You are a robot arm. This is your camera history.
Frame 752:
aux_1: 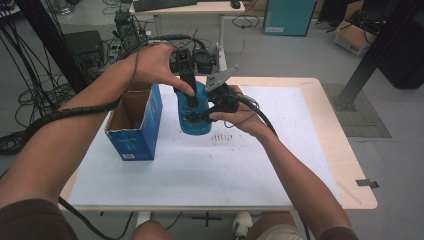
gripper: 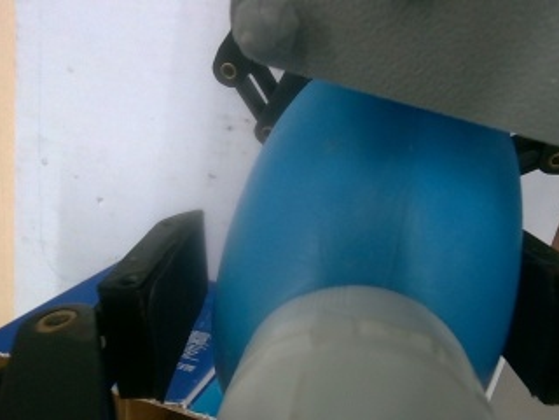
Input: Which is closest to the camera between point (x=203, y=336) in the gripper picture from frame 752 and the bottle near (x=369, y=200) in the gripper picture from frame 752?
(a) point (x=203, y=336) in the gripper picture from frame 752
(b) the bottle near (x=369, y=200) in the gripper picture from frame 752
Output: (b)
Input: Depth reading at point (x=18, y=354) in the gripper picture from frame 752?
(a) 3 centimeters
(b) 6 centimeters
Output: (b)
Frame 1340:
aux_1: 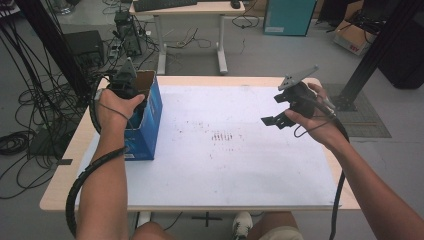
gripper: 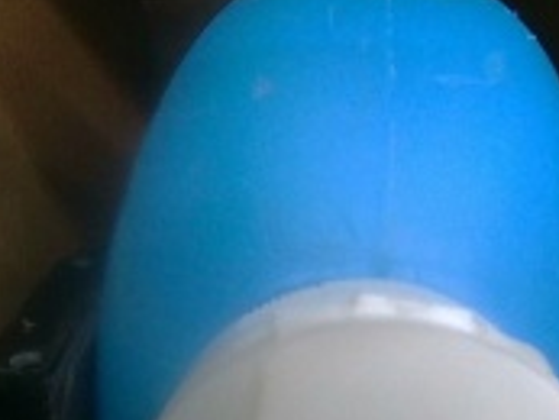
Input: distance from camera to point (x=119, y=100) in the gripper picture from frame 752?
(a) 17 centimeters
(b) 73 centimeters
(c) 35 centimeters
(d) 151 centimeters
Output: (c)
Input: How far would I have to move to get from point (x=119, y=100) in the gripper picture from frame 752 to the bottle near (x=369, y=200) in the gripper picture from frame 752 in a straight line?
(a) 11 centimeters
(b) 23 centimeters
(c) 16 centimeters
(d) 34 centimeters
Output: (d)
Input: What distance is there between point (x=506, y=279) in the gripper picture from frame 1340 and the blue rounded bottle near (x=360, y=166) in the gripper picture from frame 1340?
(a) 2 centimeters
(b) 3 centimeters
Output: (a)
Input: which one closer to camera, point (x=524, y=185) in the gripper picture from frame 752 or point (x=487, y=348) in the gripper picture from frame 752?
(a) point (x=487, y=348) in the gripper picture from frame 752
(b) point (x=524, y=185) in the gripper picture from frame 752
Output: (a)
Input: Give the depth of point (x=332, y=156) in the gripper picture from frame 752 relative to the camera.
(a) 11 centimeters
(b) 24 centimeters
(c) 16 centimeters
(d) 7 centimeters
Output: (d)
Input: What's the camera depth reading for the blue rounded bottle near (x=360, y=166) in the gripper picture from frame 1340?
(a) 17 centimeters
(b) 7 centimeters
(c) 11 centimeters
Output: (b)
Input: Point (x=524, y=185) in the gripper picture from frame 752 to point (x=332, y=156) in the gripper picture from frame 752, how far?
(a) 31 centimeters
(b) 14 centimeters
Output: (a)
